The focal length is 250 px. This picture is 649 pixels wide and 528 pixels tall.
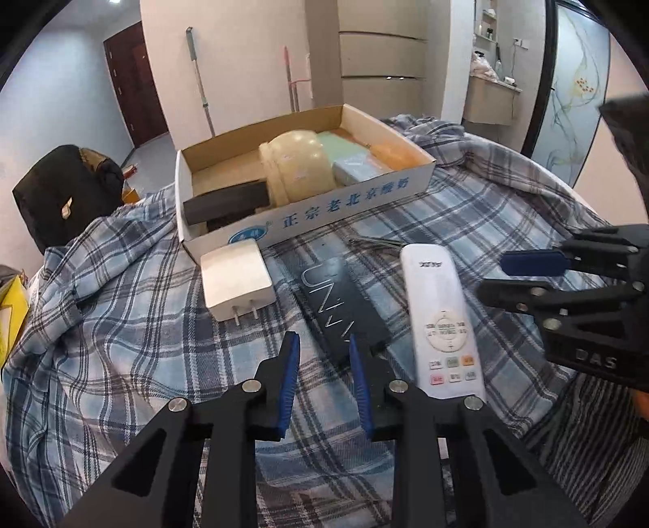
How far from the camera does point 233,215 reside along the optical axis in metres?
0.177

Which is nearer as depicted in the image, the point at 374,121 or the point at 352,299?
the point at 352,299

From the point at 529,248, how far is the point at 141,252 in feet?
1.295

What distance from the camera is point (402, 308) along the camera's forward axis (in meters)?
0.160

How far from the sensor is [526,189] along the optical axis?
0.219 meters

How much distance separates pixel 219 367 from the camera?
140mm

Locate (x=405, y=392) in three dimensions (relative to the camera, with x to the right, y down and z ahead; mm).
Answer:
(26, 37, 69)

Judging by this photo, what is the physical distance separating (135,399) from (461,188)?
367 millimetres

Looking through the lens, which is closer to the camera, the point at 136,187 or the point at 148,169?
the point at 136,187

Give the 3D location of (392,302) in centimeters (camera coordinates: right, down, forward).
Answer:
(4.6, 1.9, 16.3)

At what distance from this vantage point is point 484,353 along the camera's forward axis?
134 millimetres

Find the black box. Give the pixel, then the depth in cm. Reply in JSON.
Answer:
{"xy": [341, 301], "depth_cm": 14.6}

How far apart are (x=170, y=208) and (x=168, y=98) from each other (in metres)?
1.375

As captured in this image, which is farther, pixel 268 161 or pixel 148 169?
pixel 148 169

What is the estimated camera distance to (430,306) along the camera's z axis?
142mm

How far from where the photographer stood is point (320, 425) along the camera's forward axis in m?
0.117

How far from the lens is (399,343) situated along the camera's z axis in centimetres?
14.5

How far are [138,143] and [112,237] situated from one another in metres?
4.204
